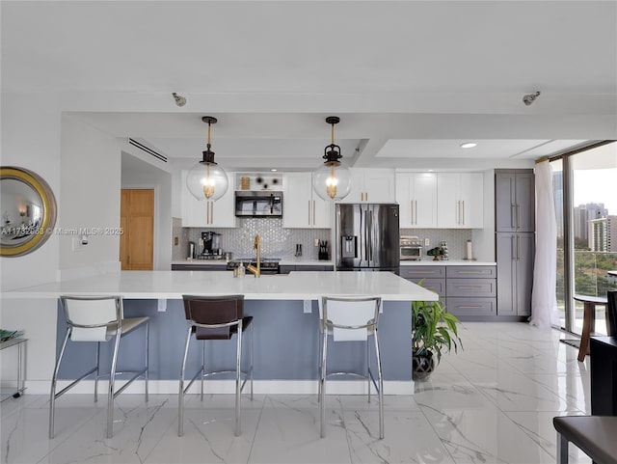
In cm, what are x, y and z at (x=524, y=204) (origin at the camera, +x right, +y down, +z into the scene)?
(328, -42, 513)

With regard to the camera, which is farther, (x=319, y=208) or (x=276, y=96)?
(x=319, y=208)

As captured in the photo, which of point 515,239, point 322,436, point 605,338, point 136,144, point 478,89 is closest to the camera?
point 605,338

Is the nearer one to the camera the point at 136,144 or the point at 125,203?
the point at 136,144

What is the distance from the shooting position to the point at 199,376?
2.79 meters

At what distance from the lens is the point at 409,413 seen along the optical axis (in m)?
2.48

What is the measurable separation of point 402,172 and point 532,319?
289cm

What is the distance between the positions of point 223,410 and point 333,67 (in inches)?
101

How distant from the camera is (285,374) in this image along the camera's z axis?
9.21ft

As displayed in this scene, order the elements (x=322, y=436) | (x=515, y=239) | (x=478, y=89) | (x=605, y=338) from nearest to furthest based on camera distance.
(x=605, y=338), (x=322, y=436), (x=478, y=89), (x=515, y=239)

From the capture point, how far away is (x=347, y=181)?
2727 mm

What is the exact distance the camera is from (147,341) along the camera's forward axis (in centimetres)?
267

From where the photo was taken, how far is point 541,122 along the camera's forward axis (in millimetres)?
3021

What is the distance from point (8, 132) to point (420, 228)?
17.0 feet

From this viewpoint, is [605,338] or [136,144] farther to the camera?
[136,144]

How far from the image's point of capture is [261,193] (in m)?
5.50

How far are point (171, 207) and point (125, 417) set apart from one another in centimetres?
330

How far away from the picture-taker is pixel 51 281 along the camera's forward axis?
2.67 m

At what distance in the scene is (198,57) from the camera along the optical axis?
2.16 meters

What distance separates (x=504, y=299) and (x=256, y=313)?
13.5 feet

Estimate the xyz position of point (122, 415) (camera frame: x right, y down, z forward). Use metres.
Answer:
(-1.33, 1.31, 2.43)

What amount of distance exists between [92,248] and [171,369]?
1300 mm

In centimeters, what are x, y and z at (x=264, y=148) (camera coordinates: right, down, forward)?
(-60, -115, 465)
